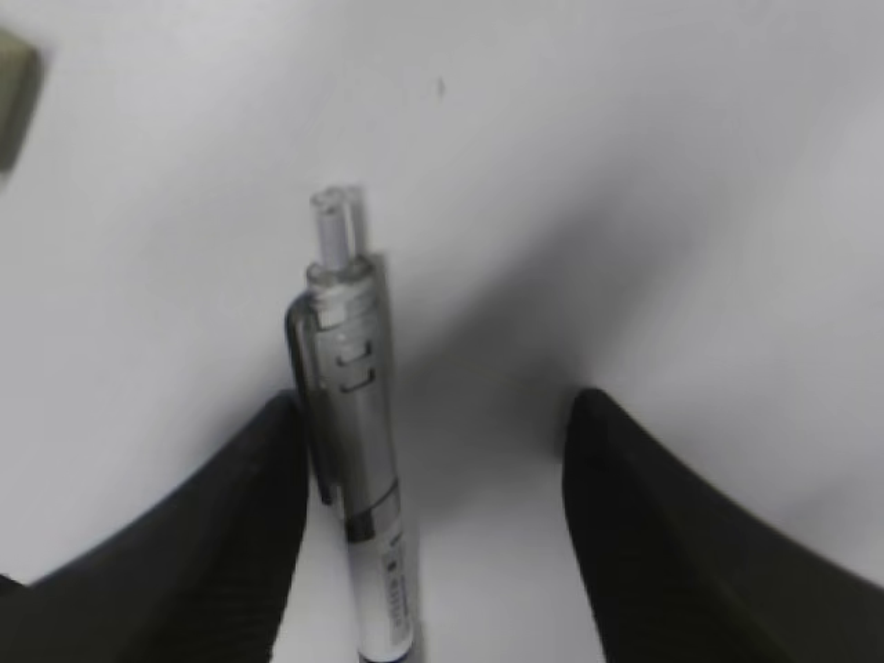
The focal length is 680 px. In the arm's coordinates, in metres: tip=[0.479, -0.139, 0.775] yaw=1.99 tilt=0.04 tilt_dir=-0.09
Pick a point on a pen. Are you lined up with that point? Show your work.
Pen: pixel (354, 457)
Where the gripper would land: (438, 439)
Offset right in the image ≈ -0.014 m
Offset up in the image ≈ 0.004 m
Image right, in the arm's axes = (cos(yaw), sin(yaw)) = (cos(1.99), sin(1.99)) = (-0.407, 0.913)
Image up, in the arm's axes = (-sin(yaw), cos(yaw)) = (-0.913, -0.407)
Move = offset right × image right + offset up × image up = -0.014 × (-0.407, 0.913) + 0.004 × (-0.913, -0.407) = (0.002, -0.014) m
Goal = tip + move = (0.479, -0.139) + (0.002, -0.014) = (0.481, -0.153) m
Length of the move = √(0.002² + (-0.014)²) = 0.014 m
Lined up (within 0.02 m)? 0.014 < 0.02, so yes
